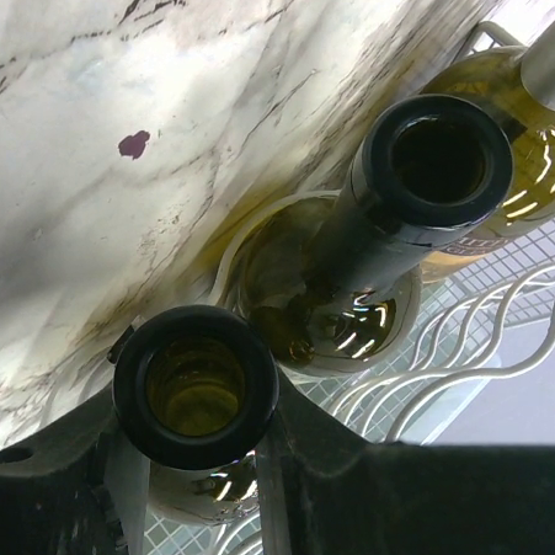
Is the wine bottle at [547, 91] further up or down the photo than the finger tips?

Up

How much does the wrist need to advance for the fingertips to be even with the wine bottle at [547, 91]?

5.9 centimetres

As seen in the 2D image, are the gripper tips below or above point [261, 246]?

Below

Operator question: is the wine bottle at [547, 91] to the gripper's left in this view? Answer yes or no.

No

